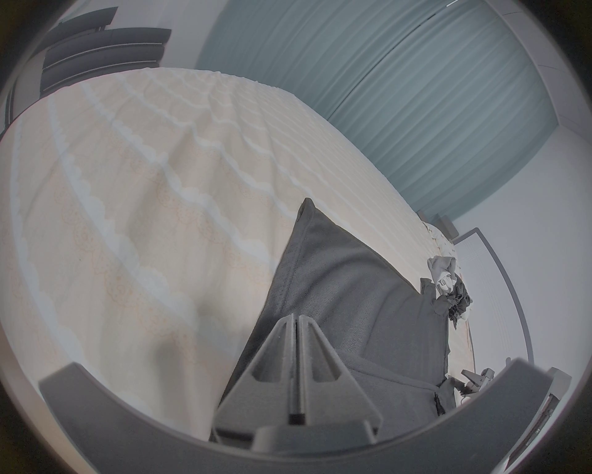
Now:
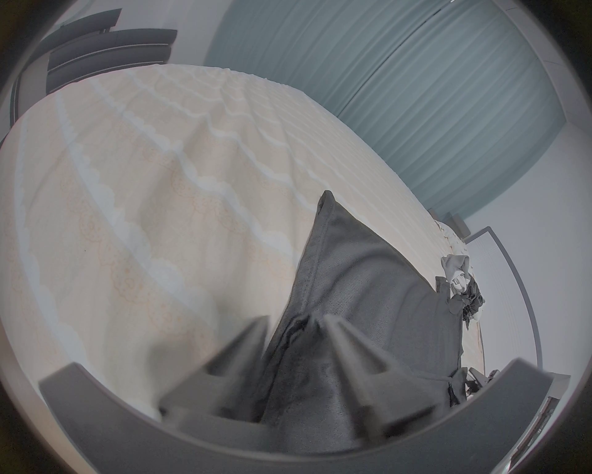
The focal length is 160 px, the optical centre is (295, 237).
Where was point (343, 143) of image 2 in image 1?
[330, 147]
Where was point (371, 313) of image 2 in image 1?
[347, 316]
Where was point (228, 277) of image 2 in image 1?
[208, 283]
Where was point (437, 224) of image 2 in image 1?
[426, 226]
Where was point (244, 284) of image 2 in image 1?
[223, 289]
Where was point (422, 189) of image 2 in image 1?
[410, 191]
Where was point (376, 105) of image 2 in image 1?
[366, 108]
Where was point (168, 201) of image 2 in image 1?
[154, 213]
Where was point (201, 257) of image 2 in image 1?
[184, 265]
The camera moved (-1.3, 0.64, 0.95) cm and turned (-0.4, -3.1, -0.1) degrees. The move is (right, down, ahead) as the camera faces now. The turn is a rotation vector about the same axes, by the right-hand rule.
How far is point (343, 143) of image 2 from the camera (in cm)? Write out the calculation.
In image 1: (330, 147)
Lens distortion: too large to triangulate
Estimated depth ~ 50.1 cm
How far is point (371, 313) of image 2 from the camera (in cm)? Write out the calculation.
In image 1: (347, 316)
Lens distortion: too large to triangulate
Estimated depth ~ 14.4 cm
